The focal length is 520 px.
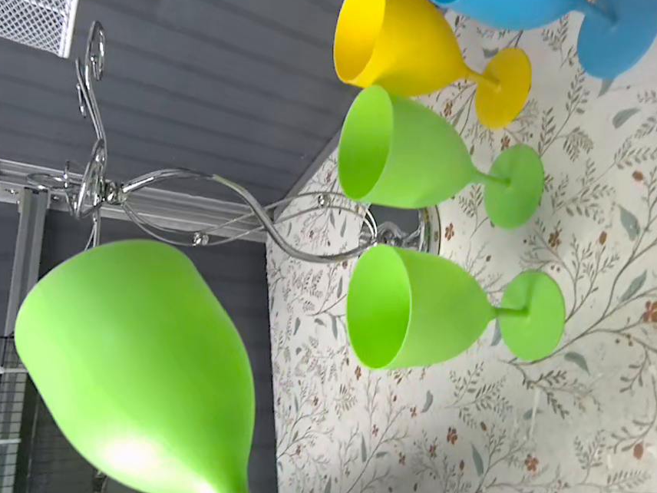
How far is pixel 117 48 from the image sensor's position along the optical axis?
0.71 meters

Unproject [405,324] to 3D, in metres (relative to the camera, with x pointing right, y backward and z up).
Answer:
(0.059, -0.381, -0.055)

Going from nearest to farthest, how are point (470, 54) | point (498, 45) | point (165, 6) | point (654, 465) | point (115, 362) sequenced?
point (115, 362) < point (654, 465) < point (498, 45) < point (470, 54) < point (165, 6)

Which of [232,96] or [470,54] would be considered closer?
[470,54]

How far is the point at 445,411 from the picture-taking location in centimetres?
52.1

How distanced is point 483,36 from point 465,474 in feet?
1.39

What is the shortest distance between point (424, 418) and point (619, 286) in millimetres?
268

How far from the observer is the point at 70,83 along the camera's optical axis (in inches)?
29.74

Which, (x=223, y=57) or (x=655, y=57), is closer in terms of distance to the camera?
(x=655, y=57)

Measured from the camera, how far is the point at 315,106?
813mm

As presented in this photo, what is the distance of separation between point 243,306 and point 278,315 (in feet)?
0.33

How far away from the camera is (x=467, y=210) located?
1.742 feet

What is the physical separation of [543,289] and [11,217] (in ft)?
2.71

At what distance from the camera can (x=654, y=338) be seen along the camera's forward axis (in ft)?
1.08

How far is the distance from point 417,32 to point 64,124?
23.80 inches

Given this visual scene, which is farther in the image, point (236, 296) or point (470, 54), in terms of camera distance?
point (236, 296)

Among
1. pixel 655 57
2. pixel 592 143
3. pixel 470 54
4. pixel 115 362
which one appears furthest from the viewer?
pixel 470 54

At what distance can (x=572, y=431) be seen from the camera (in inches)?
14.99

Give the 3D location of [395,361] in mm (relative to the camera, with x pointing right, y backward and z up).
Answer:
(46, -337, -72)

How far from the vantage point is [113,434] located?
0.698 feet

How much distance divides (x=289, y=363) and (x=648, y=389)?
62.7cm

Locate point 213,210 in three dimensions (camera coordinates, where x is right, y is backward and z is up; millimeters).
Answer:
(-206, -1033, 59)

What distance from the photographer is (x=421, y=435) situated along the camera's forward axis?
1.802 feet
